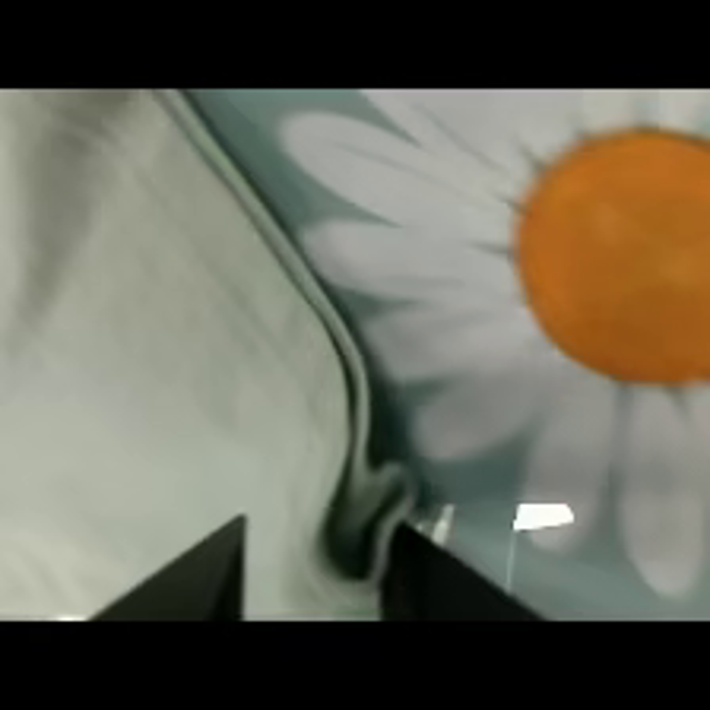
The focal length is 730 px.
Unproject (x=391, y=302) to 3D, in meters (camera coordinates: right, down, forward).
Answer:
(0.014, -0.016, 0.125)

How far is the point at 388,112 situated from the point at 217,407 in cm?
8.5

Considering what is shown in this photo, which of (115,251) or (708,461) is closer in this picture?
(708,461)

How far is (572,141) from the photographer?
96mm

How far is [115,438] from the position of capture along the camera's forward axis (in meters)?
0.202

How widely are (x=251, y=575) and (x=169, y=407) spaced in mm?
54

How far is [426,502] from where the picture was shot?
149 millimetres

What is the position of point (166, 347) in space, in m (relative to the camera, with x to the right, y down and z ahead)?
(-0.033, -0.011, 0.170)

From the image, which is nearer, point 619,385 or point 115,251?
point 619,385

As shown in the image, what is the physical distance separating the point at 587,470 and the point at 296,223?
0.066 m

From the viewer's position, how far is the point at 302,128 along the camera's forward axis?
0.116m

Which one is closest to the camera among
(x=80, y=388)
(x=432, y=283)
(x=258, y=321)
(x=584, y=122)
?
(x=584, y=122)

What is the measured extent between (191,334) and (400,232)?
0.063 m

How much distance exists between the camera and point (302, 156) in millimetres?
119

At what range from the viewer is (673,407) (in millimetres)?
109

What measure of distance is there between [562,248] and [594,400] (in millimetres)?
26

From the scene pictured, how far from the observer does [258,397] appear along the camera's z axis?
0.532ft

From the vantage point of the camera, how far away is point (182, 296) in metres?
0.157

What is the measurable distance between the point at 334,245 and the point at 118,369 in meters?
0.082

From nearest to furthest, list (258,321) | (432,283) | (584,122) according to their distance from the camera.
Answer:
1. (584,122)
2. (432,283)
3. (258,321)

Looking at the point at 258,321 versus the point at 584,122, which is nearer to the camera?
the point at 584,122

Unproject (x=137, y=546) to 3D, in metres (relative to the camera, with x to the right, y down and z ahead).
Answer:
(-0.053, 0.047, 0.227)

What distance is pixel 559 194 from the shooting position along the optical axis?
100 millimetres
